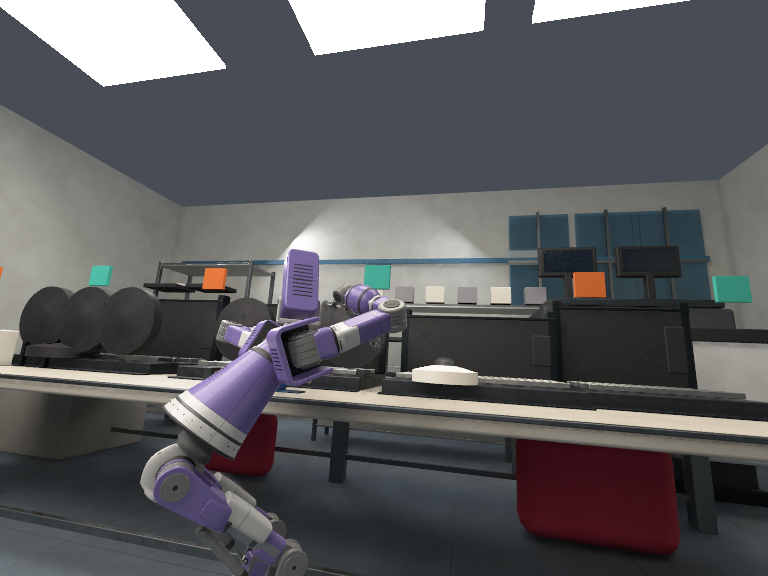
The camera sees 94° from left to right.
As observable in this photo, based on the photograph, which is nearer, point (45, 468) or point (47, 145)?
point (45, 468)

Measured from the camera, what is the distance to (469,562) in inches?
75.21

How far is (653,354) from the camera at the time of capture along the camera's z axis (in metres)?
2.39

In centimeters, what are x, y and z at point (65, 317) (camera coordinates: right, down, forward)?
(-233.5, 21.6, 262.1)

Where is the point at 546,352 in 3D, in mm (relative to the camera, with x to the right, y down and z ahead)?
(1105, 439, 2432)

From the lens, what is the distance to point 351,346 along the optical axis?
110.3 centimetres

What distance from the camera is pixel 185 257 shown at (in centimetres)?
726.7

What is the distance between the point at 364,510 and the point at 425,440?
8.403 ft

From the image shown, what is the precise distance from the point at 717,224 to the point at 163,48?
24.531 feet

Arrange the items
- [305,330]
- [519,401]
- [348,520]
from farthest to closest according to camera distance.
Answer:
[348,520] > [519,401] > [305,330]

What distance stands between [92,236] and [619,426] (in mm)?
7245

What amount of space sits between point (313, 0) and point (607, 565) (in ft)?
14.52

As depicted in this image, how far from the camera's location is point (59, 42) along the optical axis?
352.5 centimetres

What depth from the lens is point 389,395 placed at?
6.248 ft

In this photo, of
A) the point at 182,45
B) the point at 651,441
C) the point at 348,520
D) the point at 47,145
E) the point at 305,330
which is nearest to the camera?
the point at 305,330

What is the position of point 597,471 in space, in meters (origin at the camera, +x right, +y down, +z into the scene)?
(1.295, 1.113, 2.168)

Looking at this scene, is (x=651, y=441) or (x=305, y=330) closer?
(x=305, y=330)

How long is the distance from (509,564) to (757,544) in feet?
5.89

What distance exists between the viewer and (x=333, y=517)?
93.01 inches

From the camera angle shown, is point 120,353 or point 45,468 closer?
point 120,353

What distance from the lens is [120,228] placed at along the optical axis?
6.22 m

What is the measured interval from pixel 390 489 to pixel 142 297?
2403 millimetres

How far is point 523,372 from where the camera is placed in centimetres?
244.1
